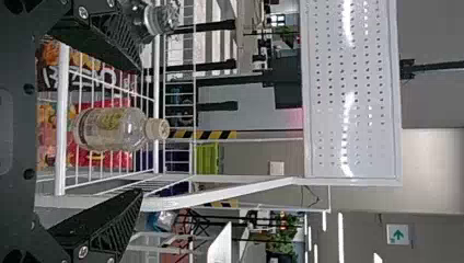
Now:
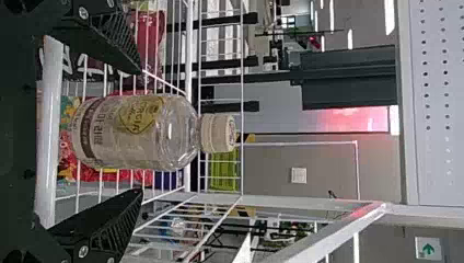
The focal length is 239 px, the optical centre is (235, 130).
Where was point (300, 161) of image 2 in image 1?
[278, 156]
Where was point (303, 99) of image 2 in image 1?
[276, 99]
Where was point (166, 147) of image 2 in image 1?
[127, 137]
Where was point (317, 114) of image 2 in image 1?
[290, 112]
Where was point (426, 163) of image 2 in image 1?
[317, 149]
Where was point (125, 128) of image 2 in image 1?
[103, 127]
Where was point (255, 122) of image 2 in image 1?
[235, 120]
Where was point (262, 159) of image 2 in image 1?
[243, 154]
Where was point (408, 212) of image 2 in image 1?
[305, 182]
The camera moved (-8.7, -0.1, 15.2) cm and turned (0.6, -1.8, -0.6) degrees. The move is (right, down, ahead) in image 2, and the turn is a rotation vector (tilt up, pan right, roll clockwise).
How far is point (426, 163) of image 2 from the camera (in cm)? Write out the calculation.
Same point in image 1: (317, 149)
Lens distortion: small
Corrected for the turn = (317, 149) rotated by (-0.6, 1.8, 0.6) degrees = (325, 153)
Shift in x = 325 − 426 = -101 px
Pixels from centre = 325 − 235 = 90 px
Depth = (focal length × move right − pixels from centre × move ahead) / shift = (239 × (-8.7) − 90 × 15.2) / (-101) = (-2079.3 − 1368) / (-101) = -3447.3 / (-101) = 34.1 cm
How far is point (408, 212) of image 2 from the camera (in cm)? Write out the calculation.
Same point in image 1: (305, 182)
Lens distortion: small
Corrected for the turn = (305, 182) rotated by (-0.6, 1.8, 0.6) degrees = (313, 186)
Shift in x = 313 − 408 = -95 px
Pixels from centre = 313 − 235 = 78 px
Depth = (focal length × move right − pixels from centre × move ahead) / shift = (239 × (-8.7) − 78 × 15.2) / (-95) = (-2079.3 − 1185.6) / (-95) = -3264.9 / (-95) = 34.4 cm
